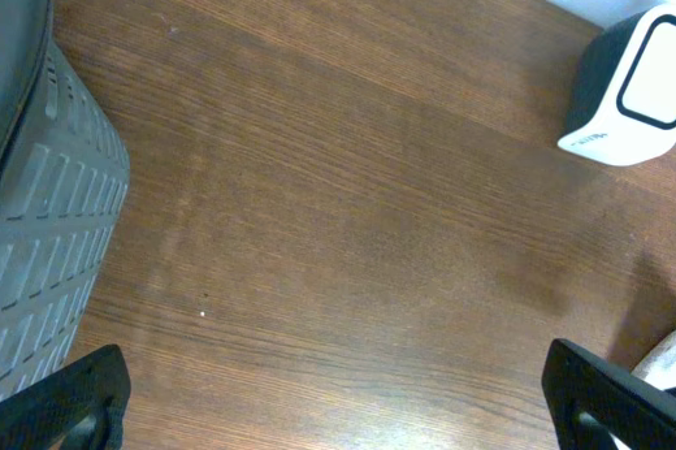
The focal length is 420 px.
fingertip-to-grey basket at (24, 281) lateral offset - left by 0.127 m
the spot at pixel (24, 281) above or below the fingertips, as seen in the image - above
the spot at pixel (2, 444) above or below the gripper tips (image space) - below
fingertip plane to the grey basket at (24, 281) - 0.069 m
